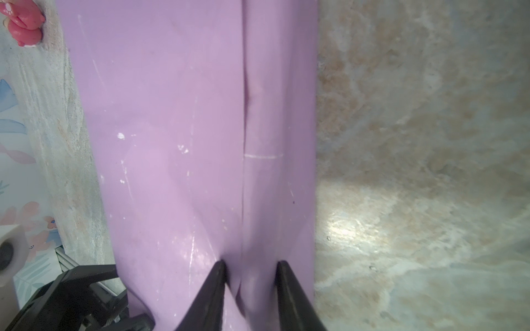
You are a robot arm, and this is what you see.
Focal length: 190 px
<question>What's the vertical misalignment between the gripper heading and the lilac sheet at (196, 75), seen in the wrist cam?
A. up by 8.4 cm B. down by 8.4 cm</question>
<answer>A</answer>
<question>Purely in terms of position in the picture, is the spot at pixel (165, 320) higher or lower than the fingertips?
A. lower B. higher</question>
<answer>A</answer>
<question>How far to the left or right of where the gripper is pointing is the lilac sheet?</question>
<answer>Left by 2.0 cm</answer>
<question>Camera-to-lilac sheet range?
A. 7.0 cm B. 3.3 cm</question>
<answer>A</answer>
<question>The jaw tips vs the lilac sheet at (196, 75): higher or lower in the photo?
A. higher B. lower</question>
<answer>B</answer>
